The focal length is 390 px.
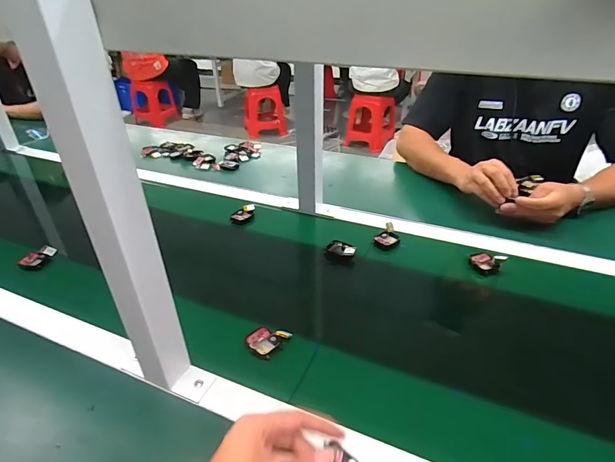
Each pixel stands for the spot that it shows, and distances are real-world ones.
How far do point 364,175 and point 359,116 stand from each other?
1945 millimetres

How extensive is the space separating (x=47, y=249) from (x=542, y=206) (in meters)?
0.88

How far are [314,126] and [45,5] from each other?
0.49 m

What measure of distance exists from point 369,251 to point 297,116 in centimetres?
27.5

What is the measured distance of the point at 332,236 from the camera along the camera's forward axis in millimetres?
774

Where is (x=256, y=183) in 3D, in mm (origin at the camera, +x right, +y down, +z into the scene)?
(-126, -118, 953)

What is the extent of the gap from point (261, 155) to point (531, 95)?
66.7 centimetres

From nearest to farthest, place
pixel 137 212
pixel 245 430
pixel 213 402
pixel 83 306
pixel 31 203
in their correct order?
pixel 245 430, pixel 137 212, pixel 213 402, pixel 83 306, pixel 31 203

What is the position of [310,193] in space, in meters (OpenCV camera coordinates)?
(0.006, -0.075, 0.764)

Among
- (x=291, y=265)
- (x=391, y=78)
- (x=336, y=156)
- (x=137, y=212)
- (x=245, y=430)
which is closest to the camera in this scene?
(x=245, y=430)

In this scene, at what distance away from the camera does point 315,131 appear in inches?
27.64

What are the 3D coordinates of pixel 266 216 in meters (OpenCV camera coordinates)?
(-0.084, -0.031, 0.792)

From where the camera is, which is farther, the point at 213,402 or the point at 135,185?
the point at 213,402

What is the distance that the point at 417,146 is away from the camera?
0.92 meters

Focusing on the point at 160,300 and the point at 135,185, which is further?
the point at 160,300

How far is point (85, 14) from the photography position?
0.884 ft

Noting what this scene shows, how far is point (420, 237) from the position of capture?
691 mm

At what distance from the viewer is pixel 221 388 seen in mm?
455

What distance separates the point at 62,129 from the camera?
11.41 inches

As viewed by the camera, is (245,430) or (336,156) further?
(336,156)

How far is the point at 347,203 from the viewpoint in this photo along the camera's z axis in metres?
1.06

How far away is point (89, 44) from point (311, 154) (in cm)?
47.5

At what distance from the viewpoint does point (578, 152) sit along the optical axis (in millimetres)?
910
